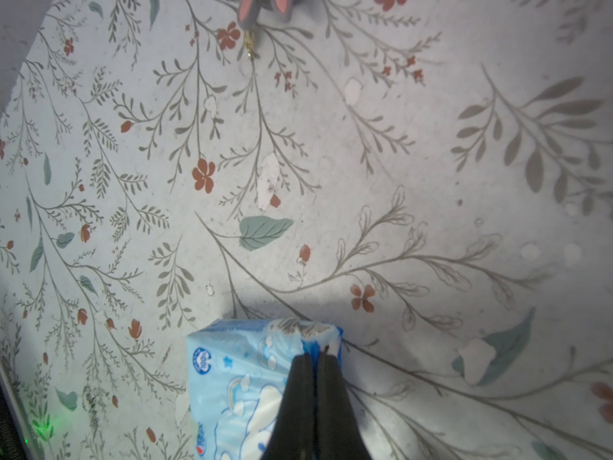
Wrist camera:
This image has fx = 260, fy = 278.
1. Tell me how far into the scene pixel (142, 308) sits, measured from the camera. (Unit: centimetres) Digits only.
16.9
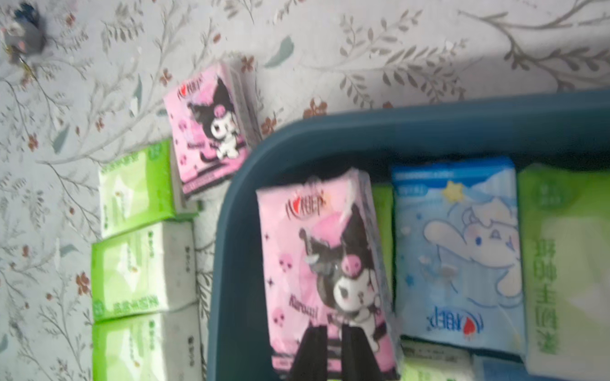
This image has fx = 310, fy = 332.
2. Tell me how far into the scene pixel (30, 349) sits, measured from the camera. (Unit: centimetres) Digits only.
32.3
